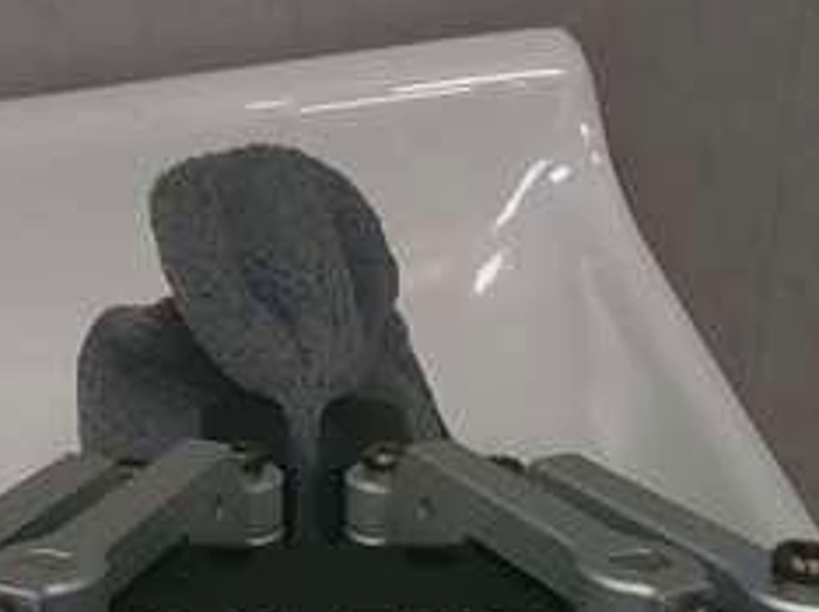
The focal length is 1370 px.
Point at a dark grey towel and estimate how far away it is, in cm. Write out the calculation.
Location: (281, 267)
Edges: (81, 362), (395, 276)
Span in pixels = √((395 - 81)² + (362 - 276)²) = 326 px
True span ≈ 4.9 cm
Depth = focal length · true span / span in pixels = 1370 · 4.9 / 326 = 20.6 cm
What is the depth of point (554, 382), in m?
0.339
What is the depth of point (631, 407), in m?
0.317
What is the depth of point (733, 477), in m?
0.283
